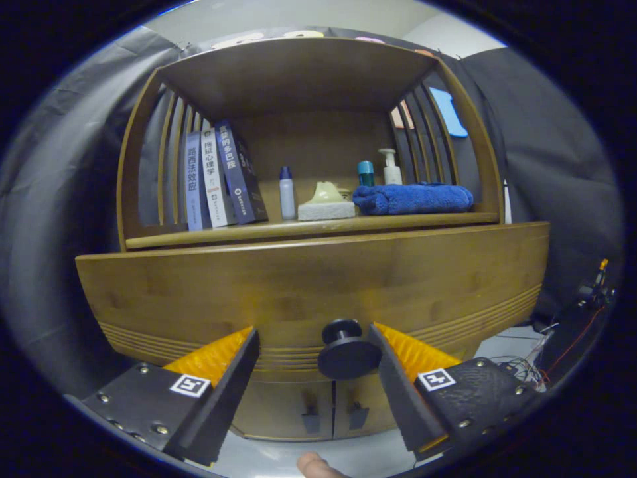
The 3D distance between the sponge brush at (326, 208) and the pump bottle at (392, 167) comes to 13 in.
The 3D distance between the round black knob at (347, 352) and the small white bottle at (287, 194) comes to 16 in.
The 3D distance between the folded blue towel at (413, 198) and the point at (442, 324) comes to 8 in.
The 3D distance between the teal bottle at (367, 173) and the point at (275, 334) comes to 17 in.
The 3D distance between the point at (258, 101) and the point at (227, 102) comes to 3 in.
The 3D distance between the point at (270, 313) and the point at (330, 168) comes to 20 in.
